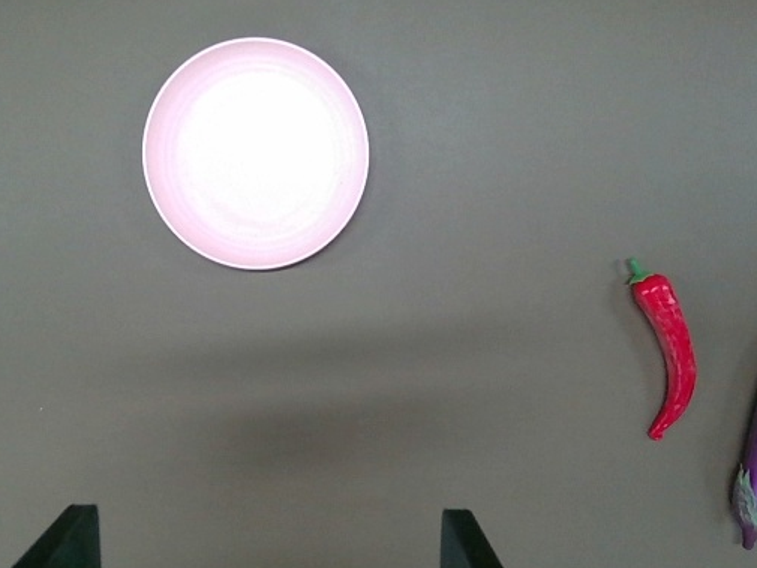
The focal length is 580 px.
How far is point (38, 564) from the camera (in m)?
0.119
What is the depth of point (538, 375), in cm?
54.8
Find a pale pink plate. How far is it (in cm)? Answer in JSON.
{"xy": [255, 135], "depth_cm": 51.6}
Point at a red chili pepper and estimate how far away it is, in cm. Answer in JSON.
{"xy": [652, 289], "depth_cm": 51.7}
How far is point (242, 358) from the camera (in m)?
0.553
